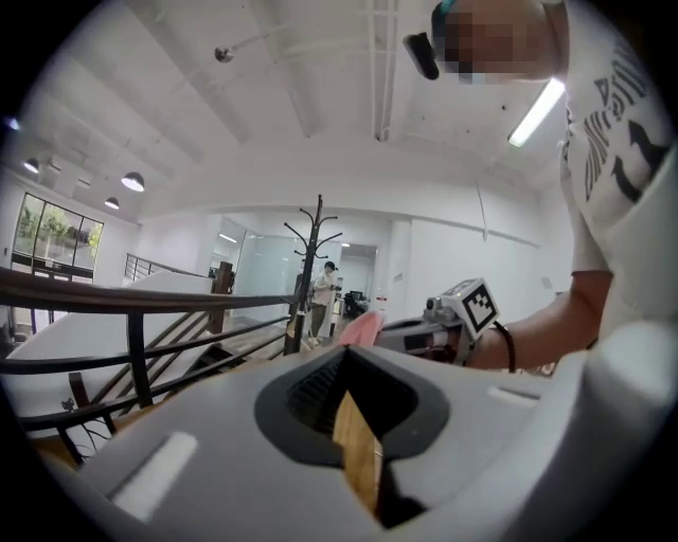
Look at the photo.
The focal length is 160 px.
1. The surface at <199, 340> vs the surface at <389, 161>: is the first one farther from the camera? Answer yes or no.
no
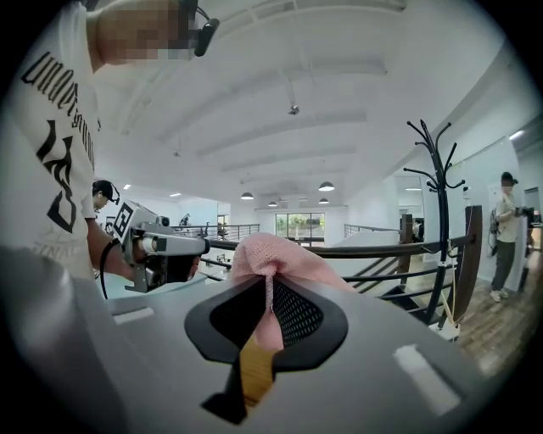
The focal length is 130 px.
2. The surface at <355, 267> vs the cloth at <270, 256>: is the first one farther from the camera? Answer yes or no.
yes
